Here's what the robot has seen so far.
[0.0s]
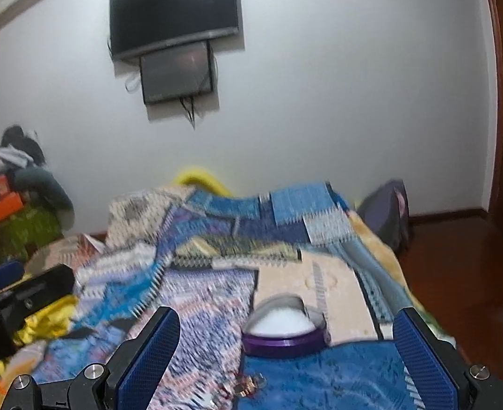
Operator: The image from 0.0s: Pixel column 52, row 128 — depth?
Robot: Around 5.0 feet.
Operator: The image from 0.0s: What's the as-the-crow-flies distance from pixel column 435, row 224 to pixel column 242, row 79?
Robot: Around 5.3 feet.
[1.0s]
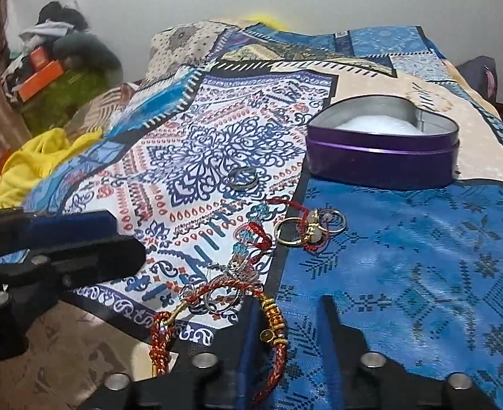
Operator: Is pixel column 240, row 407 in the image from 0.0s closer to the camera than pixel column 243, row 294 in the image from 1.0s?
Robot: No.
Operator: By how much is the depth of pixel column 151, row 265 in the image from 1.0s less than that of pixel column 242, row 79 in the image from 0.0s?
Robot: 4.4 feet.
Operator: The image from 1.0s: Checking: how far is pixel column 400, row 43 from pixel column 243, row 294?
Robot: Around 2.4 feet.
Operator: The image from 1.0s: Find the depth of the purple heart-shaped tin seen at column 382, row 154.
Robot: Around 0.5 feet.
